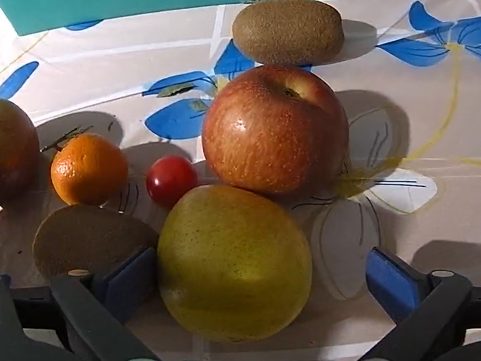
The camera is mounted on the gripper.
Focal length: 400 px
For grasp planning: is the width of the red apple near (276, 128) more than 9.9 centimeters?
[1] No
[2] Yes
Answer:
1
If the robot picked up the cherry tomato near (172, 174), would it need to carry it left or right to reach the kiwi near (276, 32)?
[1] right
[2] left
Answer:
1
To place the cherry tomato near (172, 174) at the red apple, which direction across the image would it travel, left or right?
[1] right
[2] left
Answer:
1
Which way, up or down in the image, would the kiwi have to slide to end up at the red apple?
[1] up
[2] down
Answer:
2
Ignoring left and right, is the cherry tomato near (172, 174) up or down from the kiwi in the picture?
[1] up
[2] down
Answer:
2
